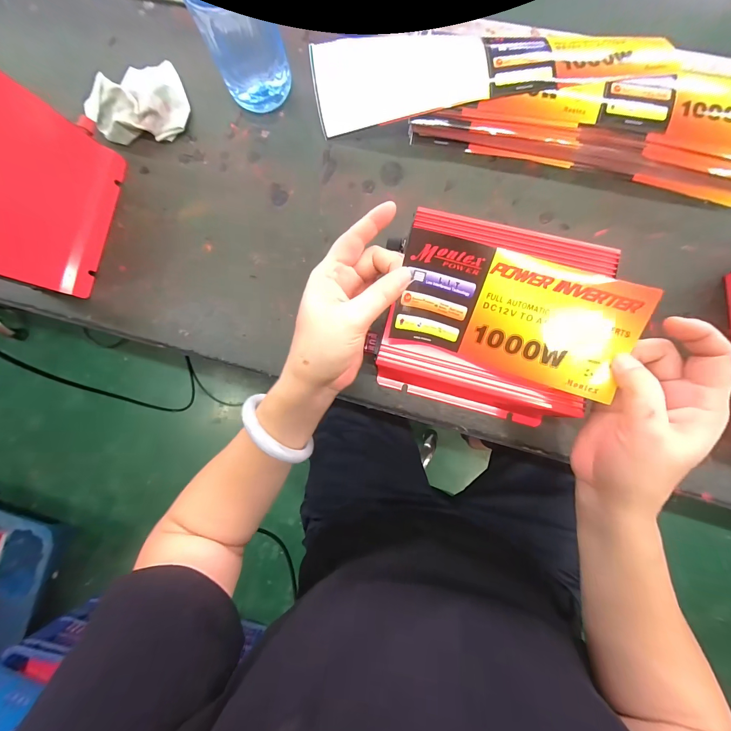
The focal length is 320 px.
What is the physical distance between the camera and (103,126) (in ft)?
1.195

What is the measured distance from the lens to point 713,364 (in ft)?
0.665

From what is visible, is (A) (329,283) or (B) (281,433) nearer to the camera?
(A) (329,283)

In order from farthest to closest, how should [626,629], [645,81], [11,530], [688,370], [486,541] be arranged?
[11,530] > [486,541] > [645,81] > [626,629] > [688,370]

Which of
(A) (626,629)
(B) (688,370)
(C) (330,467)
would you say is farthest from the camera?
(C) (330,467)

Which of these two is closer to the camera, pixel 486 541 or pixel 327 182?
pixel 327 182

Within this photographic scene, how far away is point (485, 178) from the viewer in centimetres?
33.5

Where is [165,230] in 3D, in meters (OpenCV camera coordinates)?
(-0.225, -0.152, 0.357)

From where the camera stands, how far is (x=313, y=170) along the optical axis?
1.148 ft

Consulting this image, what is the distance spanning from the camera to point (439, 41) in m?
0.311

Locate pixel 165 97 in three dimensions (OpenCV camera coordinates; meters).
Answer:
(-0.223, -0.299, 0.354)

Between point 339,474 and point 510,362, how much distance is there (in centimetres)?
33.3

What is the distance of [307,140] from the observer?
13.90 inches

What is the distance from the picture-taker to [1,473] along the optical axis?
3.374 feet

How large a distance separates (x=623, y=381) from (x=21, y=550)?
1432mm

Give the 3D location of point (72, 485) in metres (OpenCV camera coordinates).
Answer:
(-0.944, 0.387, 1.022)

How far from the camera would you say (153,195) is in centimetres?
36.2

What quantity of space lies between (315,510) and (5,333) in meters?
1.247

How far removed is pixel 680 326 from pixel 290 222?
0.346 meters

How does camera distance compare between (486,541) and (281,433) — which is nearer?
(281,433)

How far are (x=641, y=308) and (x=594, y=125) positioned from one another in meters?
0.206

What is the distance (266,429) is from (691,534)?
1271 millimetres

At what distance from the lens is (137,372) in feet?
3.673
